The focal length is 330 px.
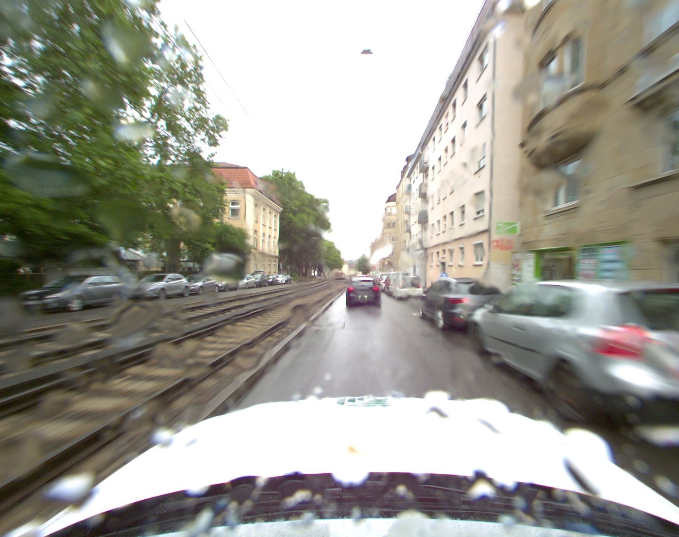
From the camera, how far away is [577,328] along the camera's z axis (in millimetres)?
3207

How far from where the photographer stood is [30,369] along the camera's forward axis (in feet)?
17.9

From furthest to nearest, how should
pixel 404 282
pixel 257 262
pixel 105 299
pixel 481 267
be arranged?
pixel 257 262
pixel 404 282
pixel 481 267
pixel 105 299

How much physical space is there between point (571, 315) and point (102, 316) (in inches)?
529

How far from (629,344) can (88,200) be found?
751 inches

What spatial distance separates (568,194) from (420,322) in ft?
21.9

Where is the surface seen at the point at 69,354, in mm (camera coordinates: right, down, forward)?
(-4922, 1555, 6287)

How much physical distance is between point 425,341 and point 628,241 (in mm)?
5639

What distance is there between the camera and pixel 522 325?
4.23m

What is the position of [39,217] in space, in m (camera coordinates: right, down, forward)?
(-10.27, -1.73, 11.93)

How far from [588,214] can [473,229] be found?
1006cm

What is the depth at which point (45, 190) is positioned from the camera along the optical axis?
14.1 m

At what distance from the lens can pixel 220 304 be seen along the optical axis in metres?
16.3

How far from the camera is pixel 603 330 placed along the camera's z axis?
9.71ft

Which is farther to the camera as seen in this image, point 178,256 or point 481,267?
point 178,256

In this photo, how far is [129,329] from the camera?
9.48 meters

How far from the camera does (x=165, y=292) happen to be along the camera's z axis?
19764 mm

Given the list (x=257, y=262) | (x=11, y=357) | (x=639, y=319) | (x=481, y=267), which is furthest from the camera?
(x=257, y=262)

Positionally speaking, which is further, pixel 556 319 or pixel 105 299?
pixel 105 299

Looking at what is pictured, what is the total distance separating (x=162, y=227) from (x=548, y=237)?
22843 millimetres

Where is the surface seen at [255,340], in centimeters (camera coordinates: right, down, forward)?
(-189, 163, 761)

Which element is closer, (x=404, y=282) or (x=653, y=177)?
(x=653, y=177)

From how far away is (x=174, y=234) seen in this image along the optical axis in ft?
98.7
